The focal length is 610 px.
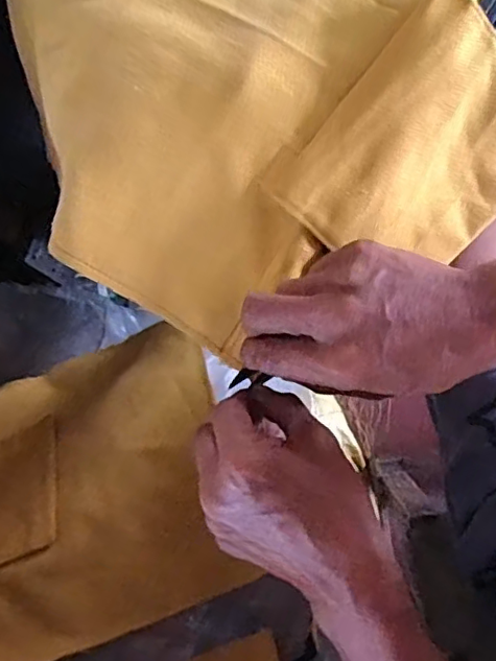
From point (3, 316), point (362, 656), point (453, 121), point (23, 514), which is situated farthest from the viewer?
point (3, 316)

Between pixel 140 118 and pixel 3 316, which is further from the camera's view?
pixel 3 316

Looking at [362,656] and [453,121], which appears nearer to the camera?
[362,656]

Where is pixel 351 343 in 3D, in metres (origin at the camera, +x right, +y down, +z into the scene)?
(0.050, 0.005, 0.282)

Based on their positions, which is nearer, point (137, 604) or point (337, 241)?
point (337, 241)

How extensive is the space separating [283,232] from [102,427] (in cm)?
43.1

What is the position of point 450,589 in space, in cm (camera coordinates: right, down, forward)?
(19.1, 24.0, 55.9)

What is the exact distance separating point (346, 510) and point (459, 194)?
21.0cm

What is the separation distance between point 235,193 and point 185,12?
0.118m

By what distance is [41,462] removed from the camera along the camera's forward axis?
0.706 meters

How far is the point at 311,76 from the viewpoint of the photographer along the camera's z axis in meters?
0.354

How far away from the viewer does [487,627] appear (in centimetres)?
53.9

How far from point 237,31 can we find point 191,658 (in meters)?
0.568

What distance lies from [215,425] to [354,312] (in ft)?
0.351

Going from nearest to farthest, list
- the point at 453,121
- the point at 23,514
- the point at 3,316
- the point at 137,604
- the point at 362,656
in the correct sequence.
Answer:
the point at 362,656 < the point at 453,121 < the point at 137,604 < the point at 23,514 < the point at 3,316

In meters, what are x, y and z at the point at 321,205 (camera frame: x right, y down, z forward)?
(0.044, -0.073, 0.347)

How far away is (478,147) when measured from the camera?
36.0 cm

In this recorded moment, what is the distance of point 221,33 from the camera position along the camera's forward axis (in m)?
0.362

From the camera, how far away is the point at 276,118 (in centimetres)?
35.5

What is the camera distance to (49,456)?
2.326ft

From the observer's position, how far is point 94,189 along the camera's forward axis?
368 mm

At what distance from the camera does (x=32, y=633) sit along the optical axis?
0.615m

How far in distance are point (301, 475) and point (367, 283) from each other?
0.327 ft
